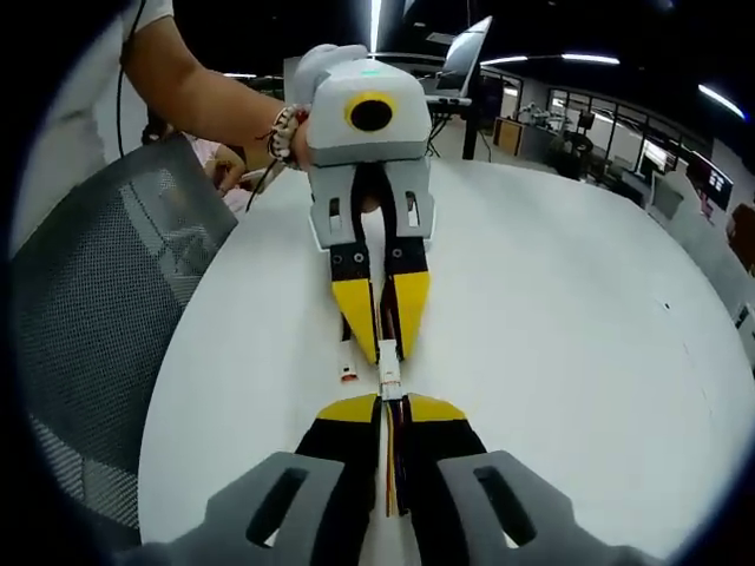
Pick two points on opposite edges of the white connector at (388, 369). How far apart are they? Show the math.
True span ≈ 3.3 cm
Edges: (385, 339), (392, 398)
Span in pixels = √((392 − 385)² + (398 − 339)²) = 59 px
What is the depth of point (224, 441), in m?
0.106
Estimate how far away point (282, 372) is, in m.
0.146
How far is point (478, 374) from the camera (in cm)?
14.7
